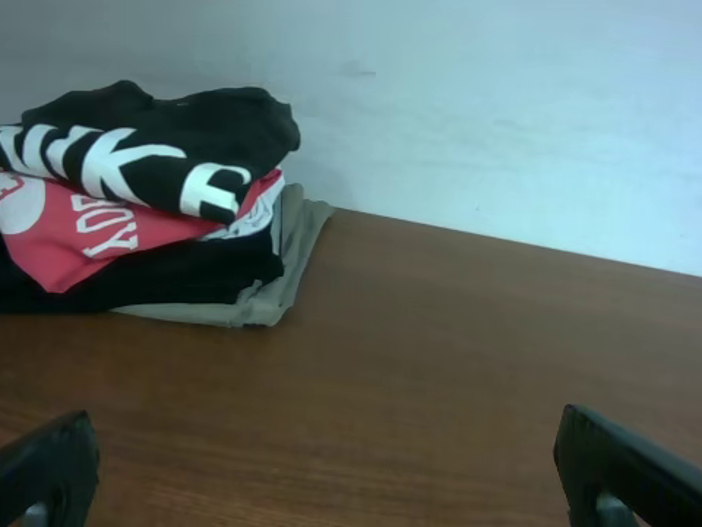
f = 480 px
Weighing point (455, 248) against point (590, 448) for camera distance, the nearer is point (590, 448).
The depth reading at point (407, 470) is 29.6cm.
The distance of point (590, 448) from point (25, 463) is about 9.4cm.
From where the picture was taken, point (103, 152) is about 31.9cm away.
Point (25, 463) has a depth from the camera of 7.1cm.
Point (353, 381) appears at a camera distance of 35.5cm.
